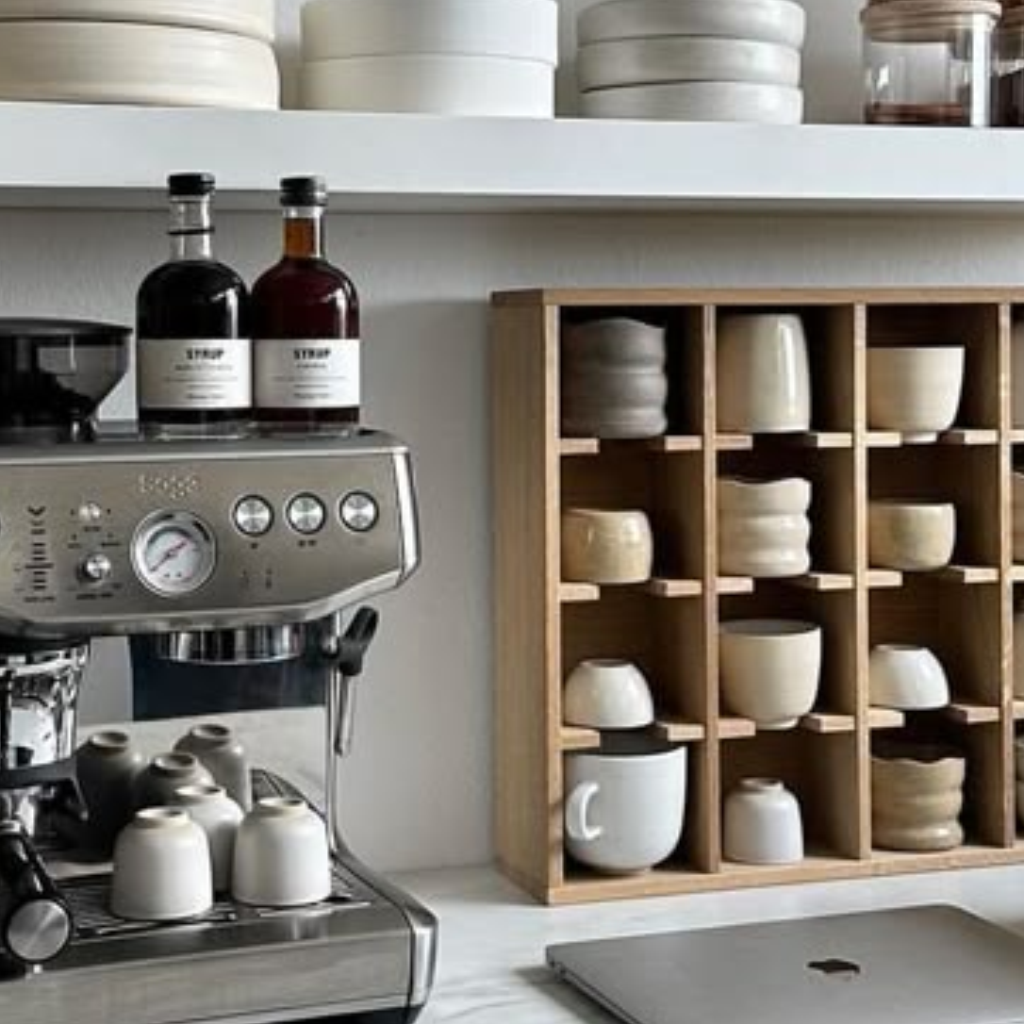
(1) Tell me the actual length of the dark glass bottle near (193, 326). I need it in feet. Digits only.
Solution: 0.5
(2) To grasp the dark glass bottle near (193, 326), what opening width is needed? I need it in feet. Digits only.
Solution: 0.2
